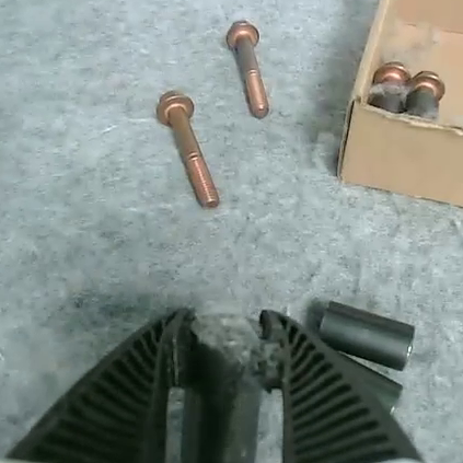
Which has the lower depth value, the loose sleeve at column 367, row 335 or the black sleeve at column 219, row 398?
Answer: Looks like the black sleeve.
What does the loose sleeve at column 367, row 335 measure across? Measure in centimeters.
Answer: I'd put it at 1.7 centimeters.
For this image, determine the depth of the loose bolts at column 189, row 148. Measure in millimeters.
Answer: The loose bolts at column 189, row 148 sits about 246 millimeters away.
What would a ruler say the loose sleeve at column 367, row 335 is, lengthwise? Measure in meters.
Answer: It's 0.041 meters long.
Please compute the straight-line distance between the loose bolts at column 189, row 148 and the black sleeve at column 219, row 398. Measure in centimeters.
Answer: Roughly 16.1 centimeters in a straight line.
